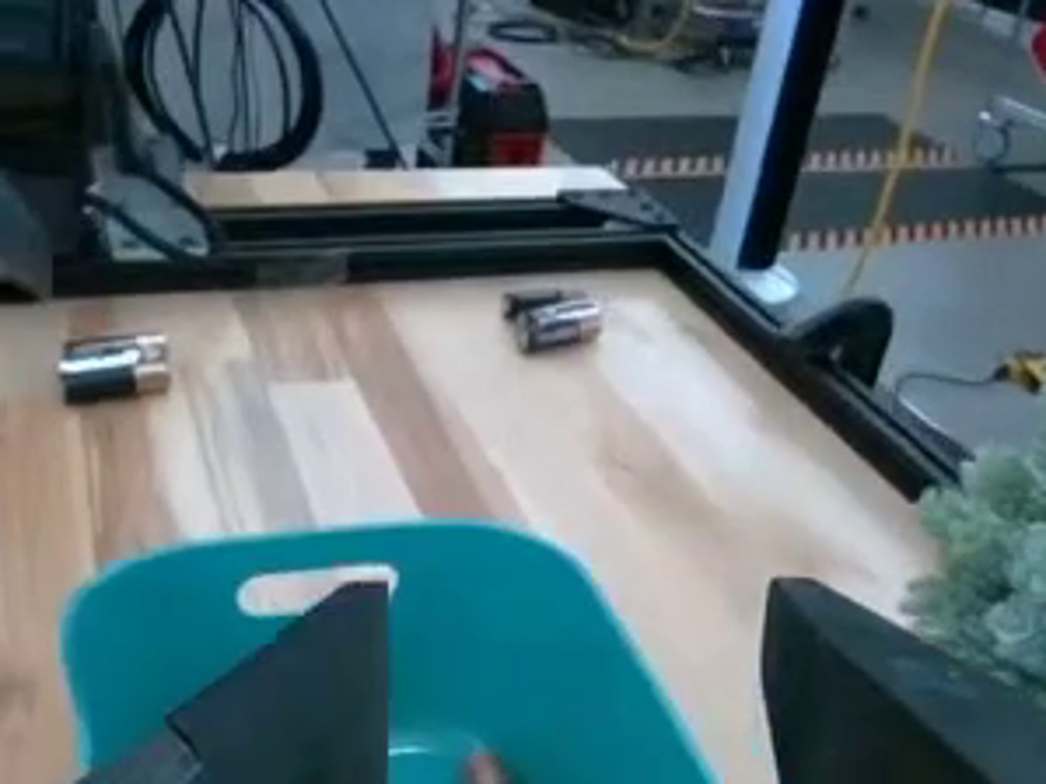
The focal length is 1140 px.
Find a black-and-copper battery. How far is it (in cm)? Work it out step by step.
Position in the image: (106, 376)
Opposite edges: (60, 380), (167, 366)
Span in pixels = √((167 − 60)² + (380 − 366)²) = 108 px
Actual span ≈ 4.8 cm
Distance = focal length × actual span ÷ span in pixels = 1140 × 4.8 ÷ 108 = 50.7 cm
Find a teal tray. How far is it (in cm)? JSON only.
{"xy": [519, 673], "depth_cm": 34.5}
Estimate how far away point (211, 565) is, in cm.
32.1
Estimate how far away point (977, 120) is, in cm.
394.7
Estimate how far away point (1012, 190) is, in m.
3.550
